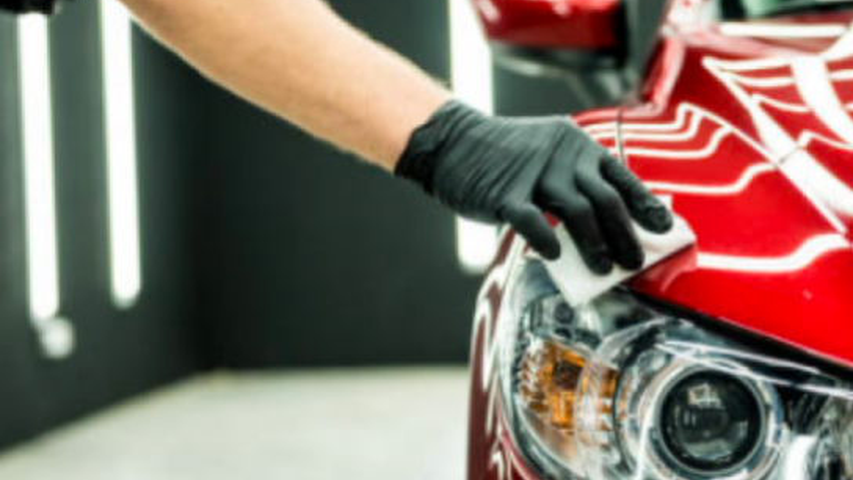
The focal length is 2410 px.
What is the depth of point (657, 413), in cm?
181.2
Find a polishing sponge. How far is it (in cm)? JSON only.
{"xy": [596, 284], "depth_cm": 186.0}
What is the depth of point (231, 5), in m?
1.96
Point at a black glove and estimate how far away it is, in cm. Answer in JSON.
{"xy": [533, 182], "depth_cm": 193.2}
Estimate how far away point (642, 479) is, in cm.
179.8
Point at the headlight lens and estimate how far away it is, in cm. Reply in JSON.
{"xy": [748, 444], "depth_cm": 179.6}
